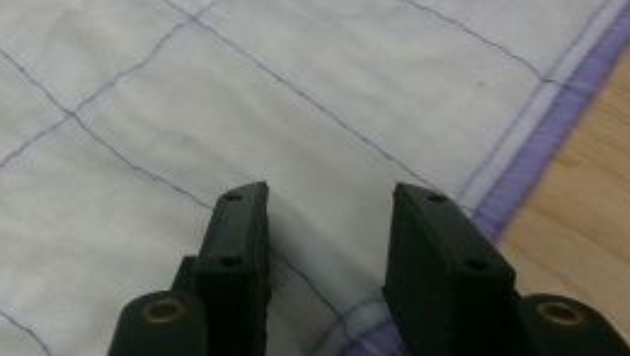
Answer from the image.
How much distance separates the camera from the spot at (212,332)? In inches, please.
I'd estimate 2.7 inches.
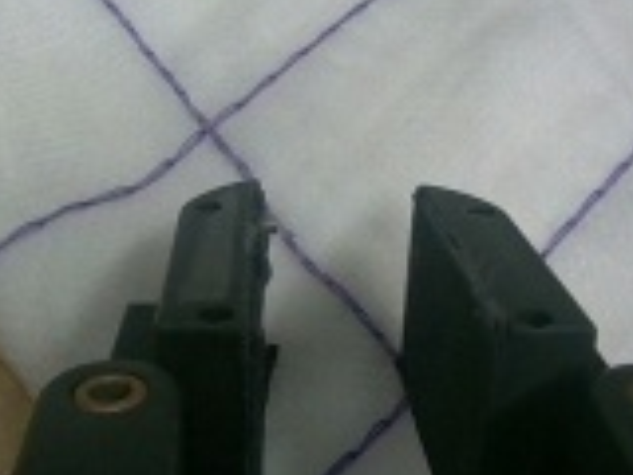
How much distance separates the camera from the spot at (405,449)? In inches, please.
I'd estimate 3.9 inches.
